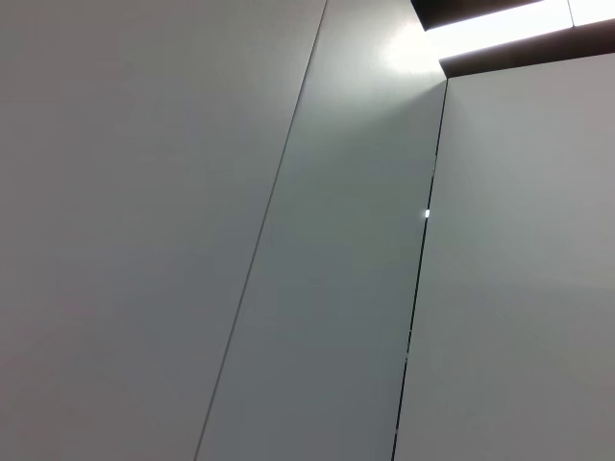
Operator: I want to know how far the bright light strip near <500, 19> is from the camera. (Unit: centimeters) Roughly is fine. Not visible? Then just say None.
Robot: 254 centimetres
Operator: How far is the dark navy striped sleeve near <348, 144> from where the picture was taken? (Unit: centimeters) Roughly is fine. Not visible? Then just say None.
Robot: None
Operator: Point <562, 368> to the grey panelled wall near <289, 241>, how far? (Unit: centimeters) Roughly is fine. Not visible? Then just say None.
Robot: 43 centimetres
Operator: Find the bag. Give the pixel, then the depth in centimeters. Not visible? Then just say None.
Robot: None
